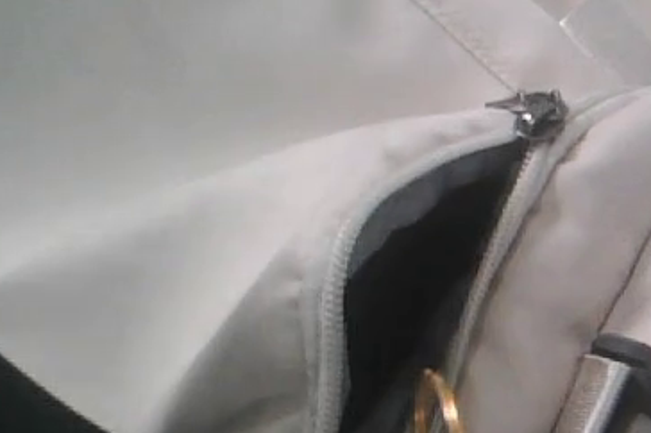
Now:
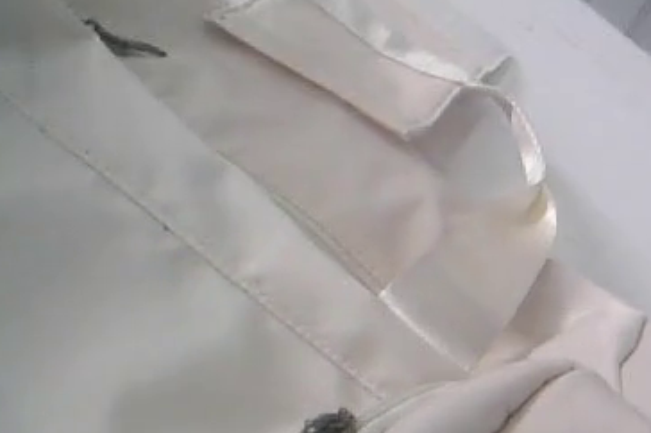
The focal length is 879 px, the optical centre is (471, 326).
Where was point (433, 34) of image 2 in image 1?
out of view
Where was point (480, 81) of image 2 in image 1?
out of view
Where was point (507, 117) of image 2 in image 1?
out of view
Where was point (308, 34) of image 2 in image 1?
out of view
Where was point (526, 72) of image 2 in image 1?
out of view
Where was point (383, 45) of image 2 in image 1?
out of view
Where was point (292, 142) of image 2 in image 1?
out of view
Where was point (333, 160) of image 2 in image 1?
out of view
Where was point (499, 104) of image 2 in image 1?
out of view
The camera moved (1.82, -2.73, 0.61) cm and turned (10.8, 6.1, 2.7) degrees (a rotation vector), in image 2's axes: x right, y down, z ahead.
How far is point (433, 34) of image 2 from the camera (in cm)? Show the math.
Same point in image 1: out of view, so can't triangulate
Estimated depth ≈ 45.5 cm
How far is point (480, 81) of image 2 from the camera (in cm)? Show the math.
Same point in image 1: out of view, so can't triangulate
Estimated depth ≈ 45.1 cm
